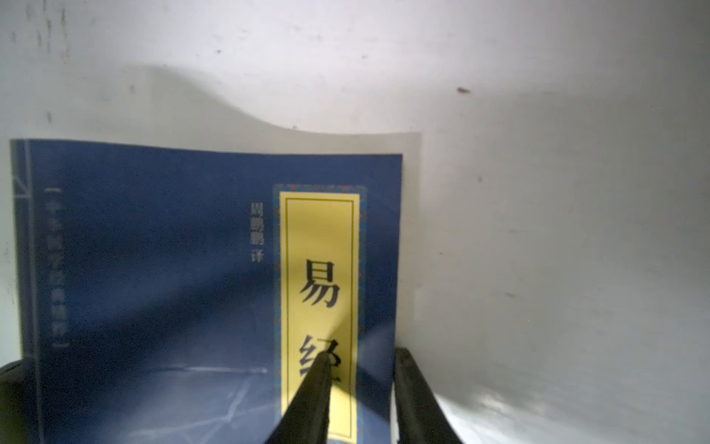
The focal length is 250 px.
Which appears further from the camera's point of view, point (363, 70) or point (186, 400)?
point (186, 400)

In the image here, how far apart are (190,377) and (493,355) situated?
113mm

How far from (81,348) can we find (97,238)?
48 mm

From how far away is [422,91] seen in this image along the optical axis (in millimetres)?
71

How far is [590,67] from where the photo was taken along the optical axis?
60mm

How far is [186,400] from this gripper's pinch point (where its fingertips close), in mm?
73

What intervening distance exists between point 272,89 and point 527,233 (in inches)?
3.44

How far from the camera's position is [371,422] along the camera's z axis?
0.281ft

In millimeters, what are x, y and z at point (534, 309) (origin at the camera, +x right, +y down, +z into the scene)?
(49, 23, 70)

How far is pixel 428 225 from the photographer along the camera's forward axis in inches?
2.93

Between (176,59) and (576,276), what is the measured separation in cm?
14.3

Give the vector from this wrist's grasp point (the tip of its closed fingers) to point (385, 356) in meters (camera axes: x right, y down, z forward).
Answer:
(0.009, -0.009, -0.013)

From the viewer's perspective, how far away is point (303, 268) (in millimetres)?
84

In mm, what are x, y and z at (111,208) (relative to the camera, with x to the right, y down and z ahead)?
(-94, -4, 94)

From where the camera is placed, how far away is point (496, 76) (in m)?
0.07

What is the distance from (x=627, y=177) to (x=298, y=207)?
3.50 inches

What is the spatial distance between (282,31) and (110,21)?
0.07 m

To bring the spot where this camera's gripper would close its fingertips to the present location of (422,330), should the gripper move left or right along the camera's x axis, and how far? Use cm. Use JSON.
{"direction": "right", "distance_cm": 2.1}

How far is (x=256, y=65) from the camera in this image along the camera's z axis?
0.08 meters

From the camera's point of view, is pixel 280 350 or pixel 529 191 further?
pixel 280 350

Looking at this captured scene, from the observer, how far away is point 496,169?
69 millimetres

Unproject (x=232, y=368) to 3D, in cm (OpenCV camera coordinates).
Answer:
(-4.9, 5.4, 9.6)

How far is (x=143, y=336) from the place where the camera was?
0.10m

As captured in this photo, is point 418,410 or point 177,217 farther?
point 177,217

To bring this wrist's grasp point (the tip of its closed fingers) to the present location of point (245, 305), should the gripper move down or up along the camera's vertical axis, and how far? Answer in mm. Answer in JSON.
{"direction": "up", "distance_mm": 21}
